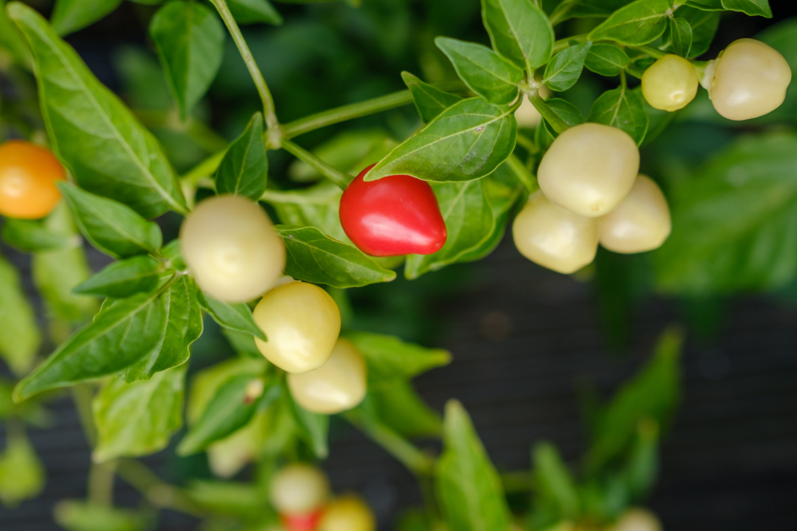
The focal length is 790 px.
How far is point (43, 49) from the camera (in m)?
0.128
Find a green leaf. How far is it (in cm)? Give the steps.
Position in the image: (96, 127)
Edge pixels: (8, 5), (160, 212)
Span in the image = sqrt((160 - 8)^2 + (212 - 5)^2) = 257 px
Real span ≈ 4.3 cm
Depth = focal length * real span / span in the image = 790 * 4.3 / 257 = 13.2 cm
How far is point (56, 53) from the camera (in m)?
0.128
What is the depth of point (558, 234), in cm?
12.5
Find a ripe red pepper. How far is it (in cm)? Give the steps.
Position in the image: (393, 216)
Edge pixels: (338, 202), (447, 231)
Span in the image = sqrt((447 - 338)^2 + (231 - 202)^2) = 113 px
Real span ≈ 1.7 cm
Depth = focal length * real span / span in the image = 790 * 1.7 / 113 = 11.9 cm
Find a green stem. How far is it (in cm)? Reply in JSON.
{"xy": [246, 55], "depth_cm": 12.3}
